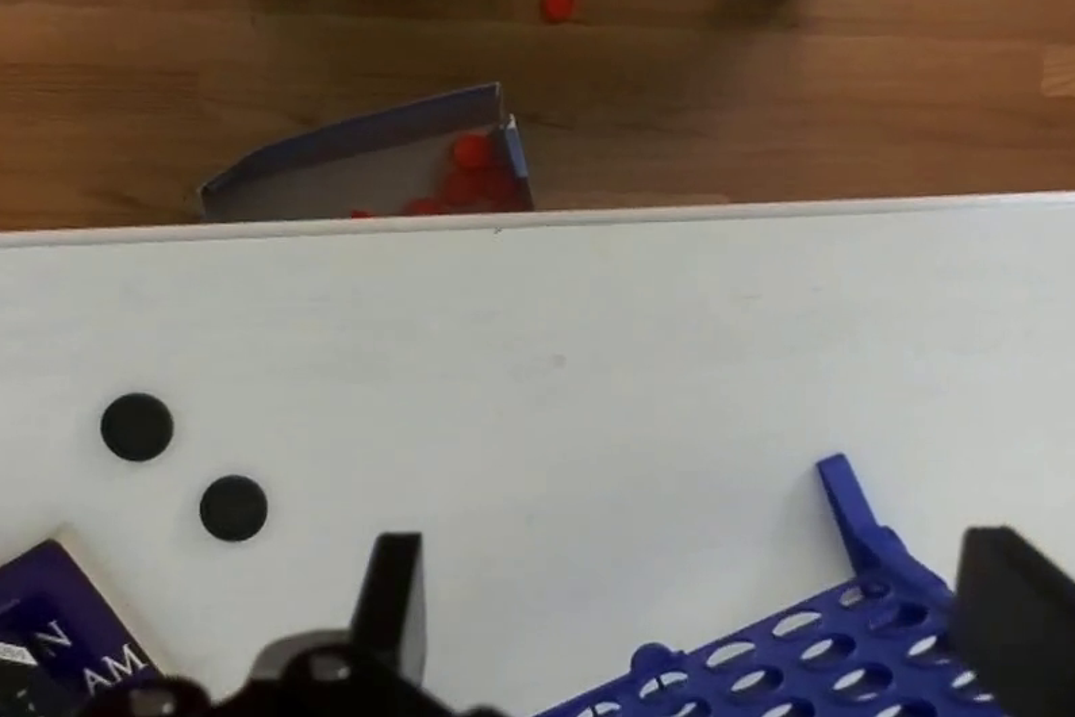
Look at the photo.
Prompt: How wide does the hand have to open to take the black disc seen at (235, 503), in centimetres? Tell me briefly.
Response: Just about 3.1 centimetres.

